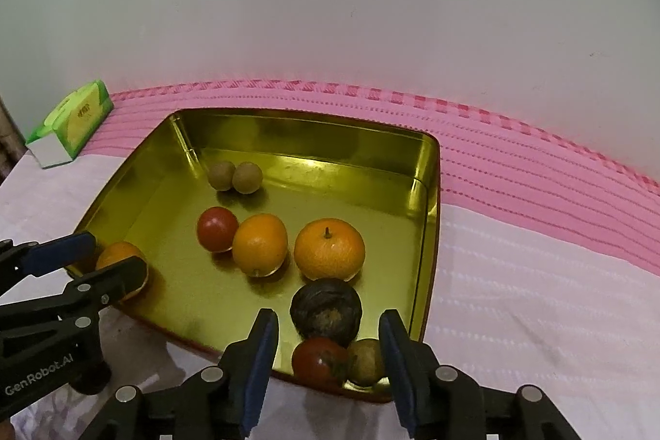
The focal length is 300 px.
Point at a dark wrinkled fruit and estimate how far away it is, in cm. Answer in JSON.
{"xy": [325, 308], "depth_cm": 14.8}
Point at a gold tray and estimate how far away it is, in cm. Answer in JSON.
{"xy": [371, 175], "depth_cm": 23.5}
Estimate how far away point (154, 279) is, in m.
0.191
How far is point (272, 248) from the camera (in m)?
0.170
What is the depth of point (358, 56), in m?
0.283
